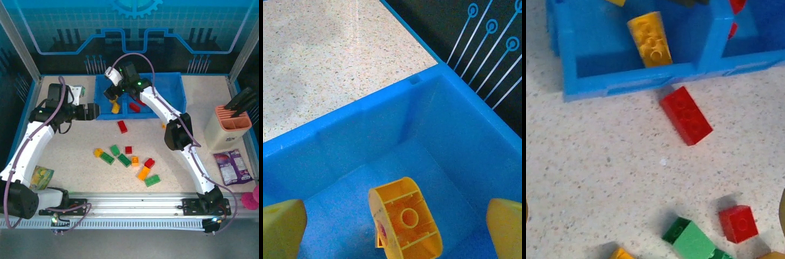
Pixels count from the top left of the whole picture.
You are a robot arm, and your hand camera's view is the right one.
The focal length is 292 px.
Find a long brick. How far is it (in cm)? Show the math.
Pixel: (649, 40)
Edge pixels: (636, 44), (665, 37)
Span in the image = sqrt((665 - 636)^2 + (44 - 37)^2) = 30 px
Actual span ≈ 3.4 cm
Depth = focal length * actual span / span in the image = 292 * 3.4 / 30 = 33.1 cm
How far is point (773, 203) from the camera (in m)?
0.366
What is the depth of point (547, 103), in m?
0.315
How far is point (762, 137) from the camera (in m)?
0.387
